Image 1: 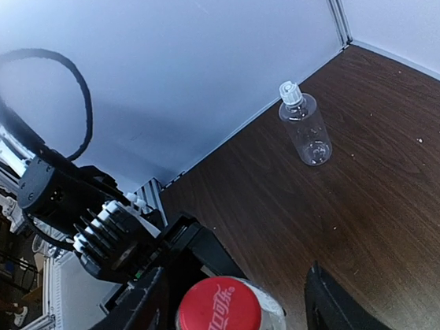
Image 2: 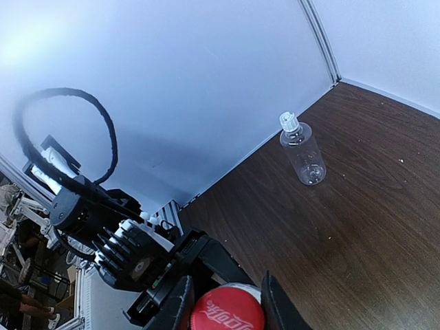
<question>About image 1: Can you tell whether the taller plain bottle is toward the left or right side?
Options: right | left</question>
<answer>right</answer>
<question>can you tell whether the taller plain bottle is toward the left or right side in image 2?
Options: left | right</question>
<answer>right</answer>
